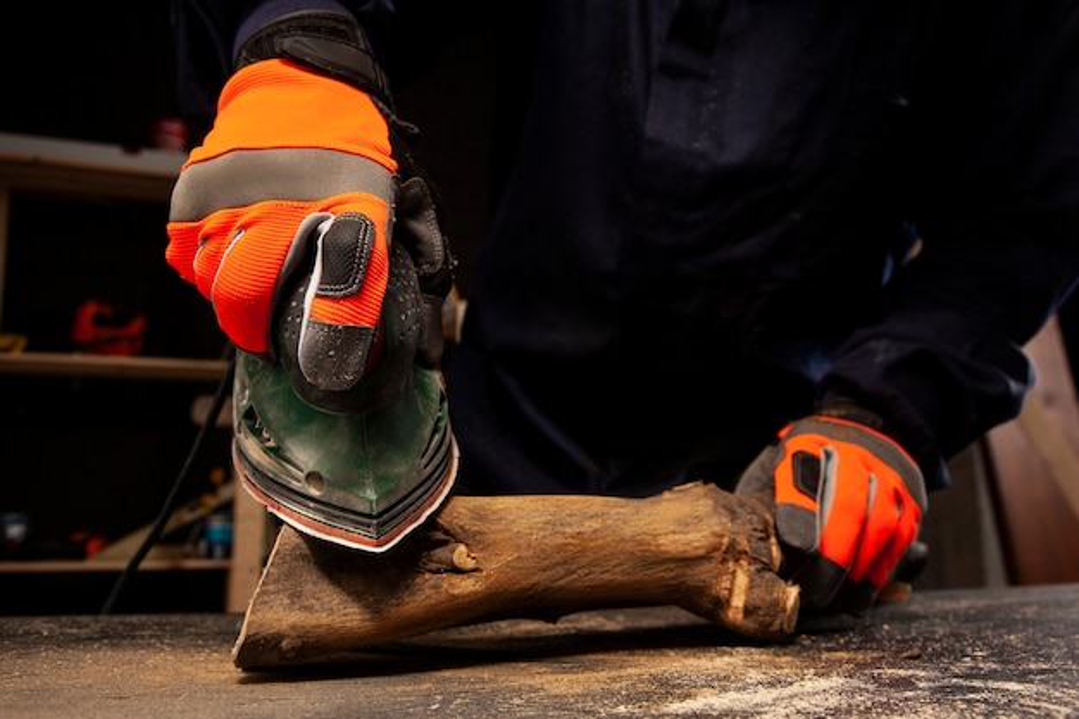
**Question:** In this picture, how far from the camera is the electric orbital sander in inches? Tell me briefly.
**Answer:** Around 29.3 inches.

**Question:** In this picture, how far from the camera is the glove cuff at (321,50) in inches? Tell me briefly.
**Answer:** Around 31.2 inches.

**Question:** In this picture, how far from the camera is the orange safety glove at (290,218) in inches? Tell me briefly.
**Answer:** Around 28.6 inches.

**Question:** In this picture, how far from the camera is the spot at (538,309) in inches? Tell me briefly.
**Answer:** Around 42.3 inches.

